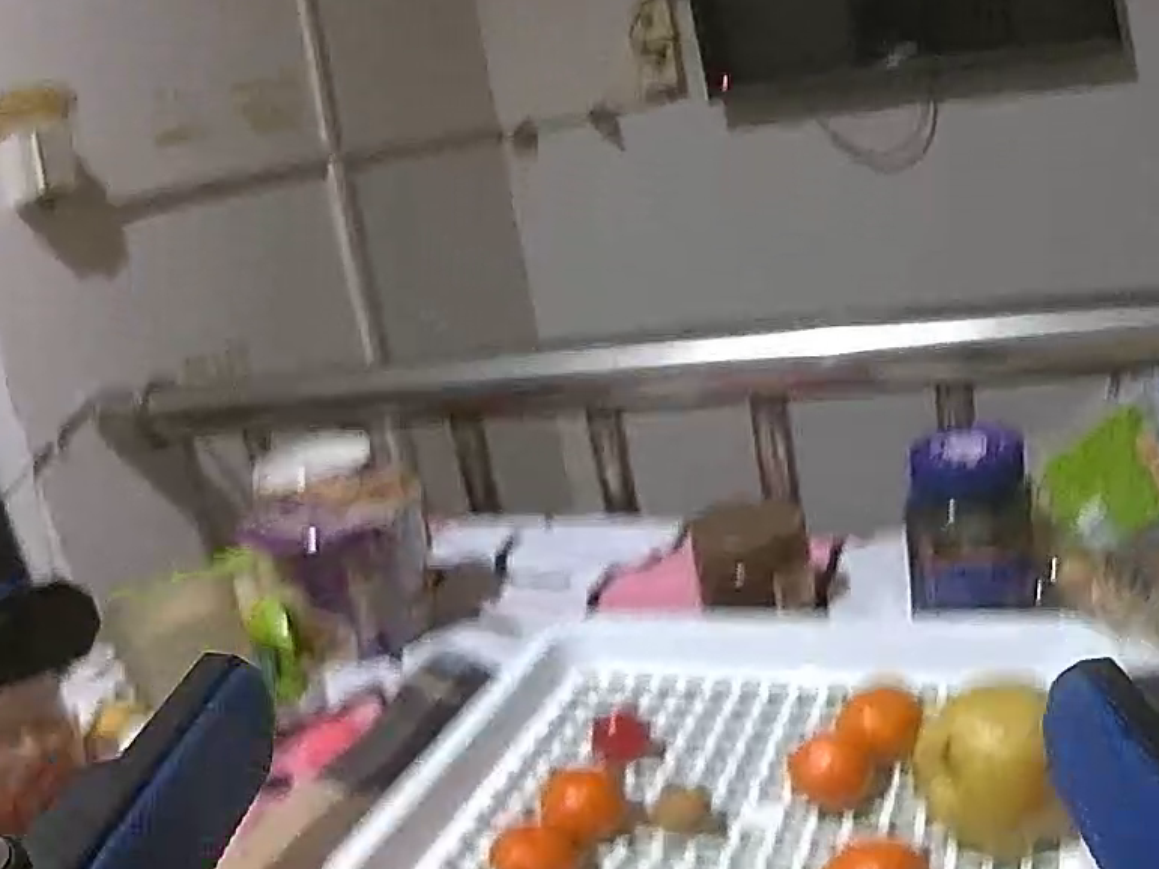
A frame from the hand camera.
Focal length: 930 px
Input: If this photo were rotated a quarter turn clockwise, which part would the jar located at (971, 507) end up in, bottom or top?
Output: Bottom.
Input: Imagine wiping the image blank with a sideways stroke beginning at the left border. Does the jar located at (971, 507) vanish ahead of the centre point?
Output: No.
